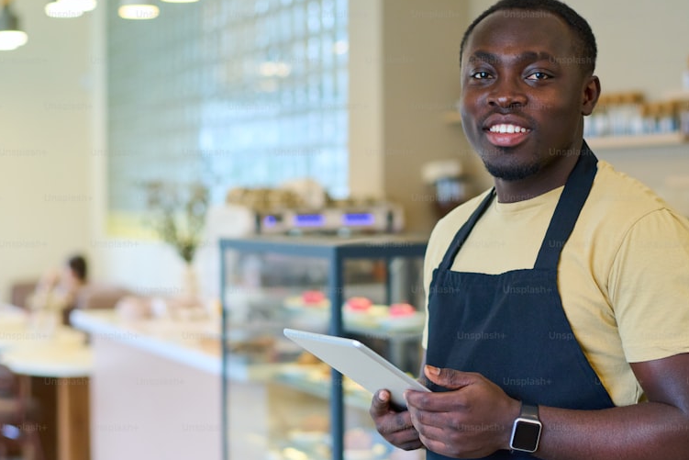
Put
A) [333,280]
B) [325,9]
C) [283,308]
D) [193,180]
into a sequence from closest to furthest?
[333,280] → [283,308] → [325,9] → [193,180]

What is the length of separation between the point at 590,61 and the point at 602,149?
3.23 metres

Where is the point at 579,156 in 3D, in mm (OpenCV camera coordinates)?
(335, -105, 1392)

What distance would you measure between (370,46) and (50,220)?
17.8 ft

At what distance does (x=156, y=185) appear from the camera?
18.6 feet

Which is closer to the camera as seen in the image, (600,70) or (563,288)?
(563,288)

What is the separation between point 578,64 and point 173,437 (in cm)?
317

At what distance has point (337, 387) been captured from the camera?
9.32ft

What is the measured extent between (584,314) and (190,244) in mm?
4105

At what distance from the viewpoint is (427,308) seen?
161 cm

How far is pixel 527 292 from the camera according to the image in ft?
4.37

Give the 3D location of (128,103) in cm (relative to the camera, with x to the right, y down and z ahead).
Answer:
(-191, -112, 881)

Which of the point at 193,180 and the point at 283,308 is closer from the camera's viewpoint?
the point at 283,308

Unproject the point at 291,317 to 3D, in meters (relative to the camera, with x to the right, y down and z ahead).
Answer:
(-0.17, 0.28, 3.22)

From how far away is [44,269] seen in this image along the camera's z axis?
9.64m

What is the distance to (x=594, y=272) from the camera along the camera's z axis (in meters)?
1.29

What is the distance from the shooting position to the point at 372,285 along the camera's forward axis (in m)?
2.87

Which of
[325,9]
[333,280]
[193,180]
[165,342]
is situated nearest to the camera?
[333,280]

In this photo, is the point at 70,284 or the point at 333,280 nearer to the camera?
the point at 333,280

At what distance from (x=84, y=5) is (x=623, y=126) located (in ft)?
9.00

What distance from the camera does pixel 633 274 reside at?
1.23m

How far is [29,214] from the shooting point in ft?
31.2

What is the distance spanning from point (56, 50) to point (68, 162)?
1.09m
